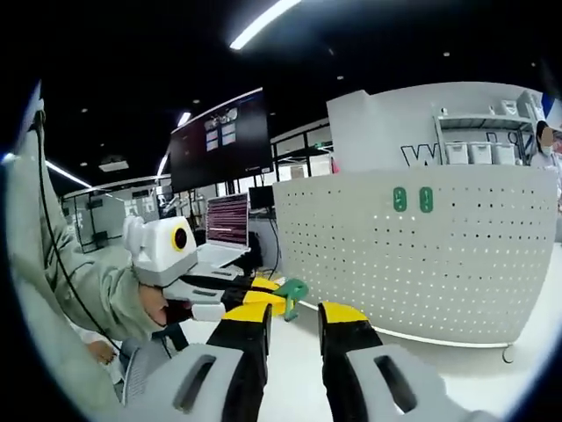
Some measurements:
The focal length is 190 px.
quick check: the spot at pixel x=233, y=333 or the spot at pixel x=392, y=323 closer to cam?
The spot at pixel x=233, y=333.
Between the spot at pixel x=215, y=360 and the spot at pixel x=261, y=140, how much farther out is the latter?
by 0.581 meters
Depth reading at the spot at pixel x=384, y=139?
It's about 2.344 meters away.
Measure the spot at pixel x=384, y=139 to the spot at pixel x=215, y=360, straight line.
I get 2.934 meters.
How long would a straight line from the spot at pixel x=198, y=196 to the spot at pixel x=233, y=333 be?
Straight line: 4.835 meters.
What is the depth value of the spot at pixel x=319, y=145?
It's roughly 3.774 meters from the lens.
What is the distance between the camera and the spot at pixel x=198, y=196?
I'd estimate 4.265 meters.
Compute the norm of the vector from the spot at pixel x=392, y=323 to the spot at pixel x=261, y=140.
Around 0.687 meters.
